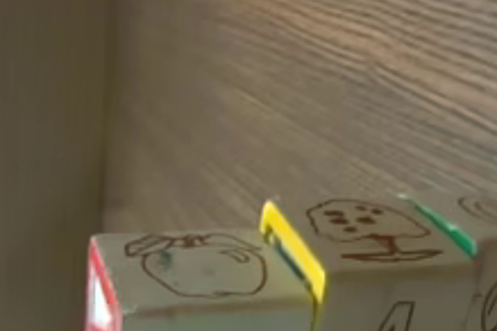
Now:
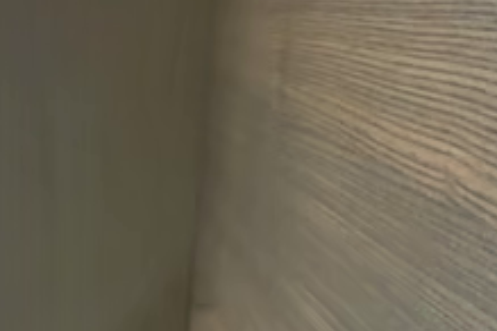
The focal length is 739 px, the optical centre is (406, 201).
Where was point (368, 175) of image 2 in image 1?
[290, 61]
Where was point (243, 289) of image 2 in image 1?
[161, 182]
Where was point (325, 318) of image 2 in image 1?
[246, 201]
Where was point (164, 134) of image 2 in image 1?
[70, 28]
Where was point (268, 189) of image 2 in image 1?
[186, 81]
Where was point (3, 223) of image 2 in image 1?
out of view
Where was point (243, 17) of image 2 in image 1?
out of view
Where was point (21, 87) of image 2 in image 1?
out of view
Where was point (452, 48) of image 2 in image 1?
out of view
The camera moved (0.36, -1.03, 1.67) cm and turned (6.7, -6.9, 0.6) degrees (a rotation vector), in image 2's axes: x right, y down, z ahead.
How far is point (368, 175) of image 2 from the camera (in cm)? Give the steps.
In image 1: (290, 61)
Lens distortion: small
Corrected for the turn = (290, 61) rotated by (-6.7, 6.9, -0.6) degrees = (380, 151)
Disparity in y = 151 - 175 = -24 px
Pixels from centre = 151 - 201 = -50 px
Depth = (focal length · move down - pixels from centre · move ahead) / disparity = (739 · (-1.03) - (-50) · 1.67) / (-24) = (-761.17 - (-83.5)) / (-24) = -677.67 / (-24) = 28.2 cm
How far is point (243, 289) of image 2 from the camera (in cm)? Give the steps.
In image 1: (161, 182)
Lens distortion: small
Corrected for the turn = (161, 182) rotated by (-6.7, 6.9, -0.6) degrees = (256, 270)
Disparity in y = 270 - 289 = -19 px
Pixels from centre = 270 - 201 = 69 px
Depth = (focal length · move down - pixels from centre · move ahead) / disparity = (739 · (-1.03) - 69 · 1.67) / (-19) = (-761.17 - 115.23) / (-19) = -876.4 / (-19) = 46.1 cm
